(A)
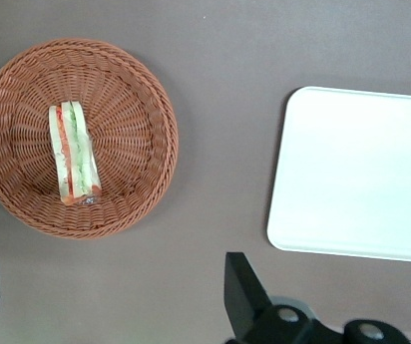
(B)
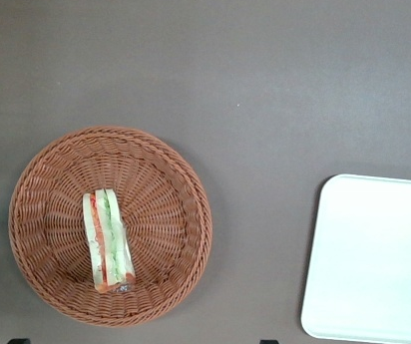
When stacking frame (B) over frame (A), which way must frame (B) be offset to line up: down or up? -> Up
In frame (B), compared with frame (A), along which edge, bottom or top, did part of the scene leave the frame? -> Bottom
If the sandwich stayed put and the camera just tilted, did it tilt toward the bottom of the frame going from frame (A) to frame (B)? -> No
